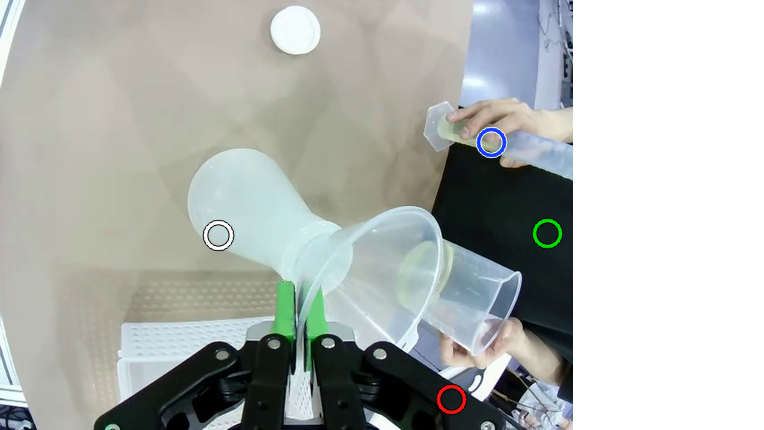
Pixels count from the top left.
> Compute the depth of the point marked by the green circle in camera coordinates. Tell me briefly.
357 millimetres or so.
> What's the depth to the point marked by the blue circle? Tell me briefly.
Around 312 millimetres.
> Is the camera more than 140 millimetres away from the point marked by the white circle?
Yes
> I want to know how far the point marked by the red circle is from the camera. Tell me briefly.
It's 73 millimetres away.
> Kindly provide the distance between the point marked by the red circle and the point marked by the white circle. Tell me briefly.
Around 245 millimetres, point to point.
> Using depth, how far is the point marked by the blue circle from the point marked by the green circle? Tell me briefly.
Straight line: 181 millimetres.
